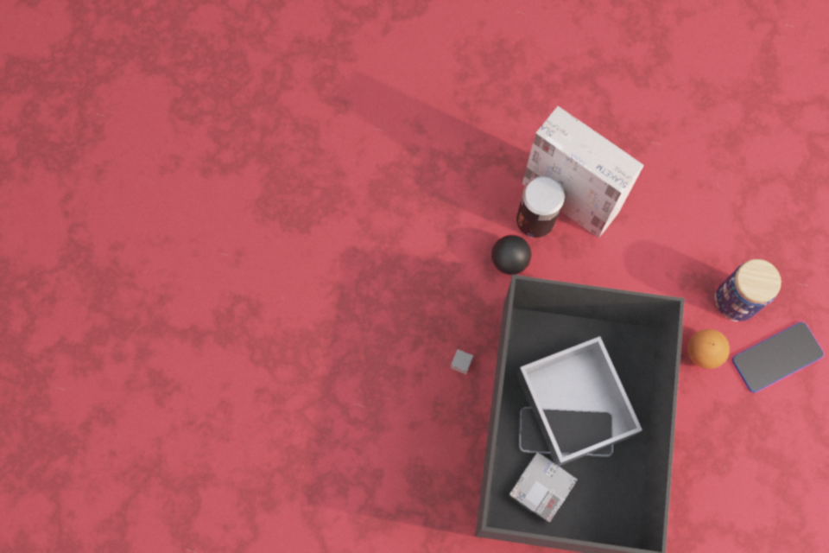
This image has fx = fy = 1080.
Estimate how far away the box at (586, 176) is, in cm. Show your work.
Actual span ~ 16.8 cm
Edge pixels: (533, 140), (623, 202)
Span in the image = sqrt((623 - 533)**2 + (202 - 140)**2) = 109 px
Distance = focal length * actual span / span in the image = 1080 * 16.8 / 109 = 166.5 cm
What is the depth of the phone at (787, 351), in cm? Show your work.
Actual span ~ 14.2 cm
Edge pixels: (740, 376), (814, 337)
Span in the image = sqrt((814 - 740)**2 + (376 - 337)**2) = 84 px
Distance = focal length * actual span / span in the image = 1080 * 14.2 / 84 = 182.6 cm
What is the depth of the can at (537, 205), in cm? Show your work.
Actual span ~ 6.3 cm
Edge pixels: (520, 199), (557, 213)
Span in the image = sqrt((557 - 520)**2 + (213 - 199)**2) = 40 px
Distance = focal length * actual span / span in the image = 1080 * 6.3 / 40 = 170.1 cm
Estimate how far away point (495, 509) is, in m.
1.70
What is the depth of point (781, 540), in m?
1.69
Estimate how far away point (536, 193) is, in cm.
172.3
